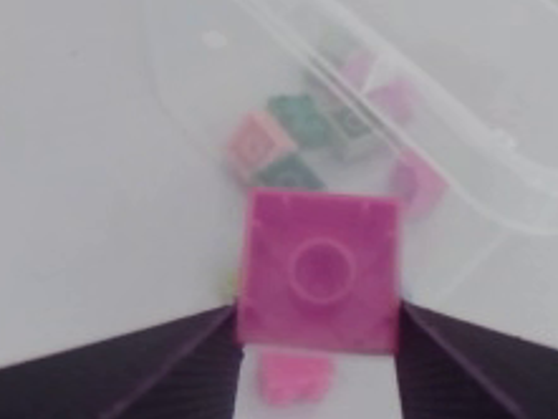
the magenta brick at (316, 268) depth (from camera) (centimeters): 10.4
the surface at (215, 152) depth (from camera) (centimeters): 36.4
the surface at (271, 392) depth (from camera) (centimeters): 25.3
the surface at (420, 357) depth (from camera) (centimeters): 8.5
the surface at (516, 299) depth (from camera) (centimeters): 32.6
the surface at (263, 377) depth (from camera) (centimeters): 25.6
